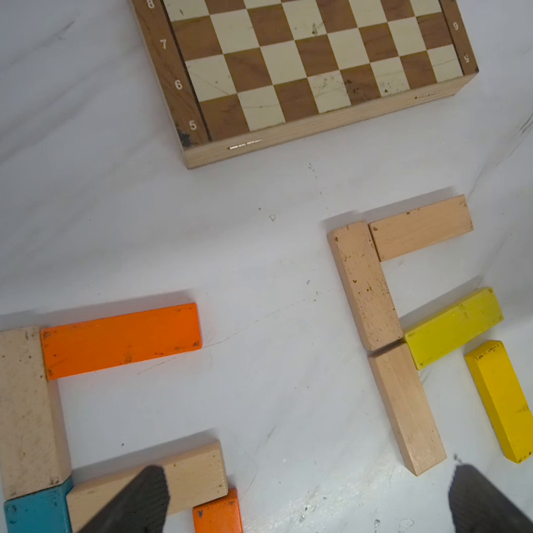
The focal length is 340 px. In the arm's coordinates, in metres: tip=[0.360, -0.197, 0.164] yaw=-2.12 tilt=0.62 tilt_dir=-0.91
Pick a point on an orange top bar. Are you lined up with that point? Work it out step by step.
Orange top bar: pixel (219, 532)
Going straight down, the gripper lands at: (258, 393)
Offset right in the image ≈ -0.025 m
Offset up in the image ≈ -0.078 m
Image right, in the arm's axes = (cos(yaw), sin(yaw)) = (cos(-2.12), sin(-2.12)) = (-0.522, -0.853)
Image up, in the arm's axes = (-sin(yaw), cos(yaw)) = (0.853, -0.522)
Move = offset right × image right + offset up × image up = -0.025 × (-0.522, -0.853) + (-0.078) × (0.853, -0.522) = (-0.053, 0.062) m
New position = tip + move = (0.360, -0.197) + (-0.053, 0.062) = (0.307, -0.135) m
Length of the move = √((-0.053)² + 0.062²) = 0.082 m
Lined up (within 0.02 m)? 0.082 ≥ 0.02, so no
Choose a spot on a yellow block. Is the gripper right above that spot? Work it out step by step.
Yellow block: pixel (491, 368)
Going straight down, the gripper lands at: (258, 393)
Offset right in the image ≈ 0.187 m
Offset up in the image ≈ 0.012 m
Image right, in the arm's axes = (cos(yaw), sin(yaw)) = (cos(-2.12), sin(-2.12)) = (-0.522, -0.853)
Image up, in the arm's axes = (-sin(yaw), cos(yaw)) = (0.853, -0.522)
Move = offset right × image right + offset up × image up = 0.187 × (-0.522, -0.853) + 0.012 × (0.853, -0.522) = (-0.087, -0.166) m
New position = tip + move = (0.360, -0.197) + (-0.087, -0.166) = (0.273, -0.363) m
Length of the move = √((-0.087)² + (-0.166)²) = 0.187 m
Lined up (within 0.02 m)? 0.187 ≥ 0.02, so no
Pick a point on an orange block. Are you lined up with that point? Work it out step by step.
Orange block: pixel (84, 347)
Going straight down, the gripper lands at: (258, 393)
Offset right in the image ≈ -0.106 m
Offset up in the image ≈ 0.032 m
Image right, in the arm's axes = (cos(yaw), sin(yaw)) = (cos(-2.12), sin(-2.12)) = (-0.522, -0.853)
Image up, in the arm's axes = (-sin(yaw), cos(yaw)) = (0.853, -0.522)
Move = offset right × image right + offset up × image up = -0.106 × (-0.522, -0.853) + 0.032 × (0.853, -0.522) = (0.083, 0.074) m
New position = tip + move = (0.360, -0.197) + (0.083, 0.074) = (0.443, -0.123) m
Length of the move = √(0.083² + 0.074²) = 0.111 m
Lined up (within 0.02 m)? 0.111 ≥ 0.02, so no
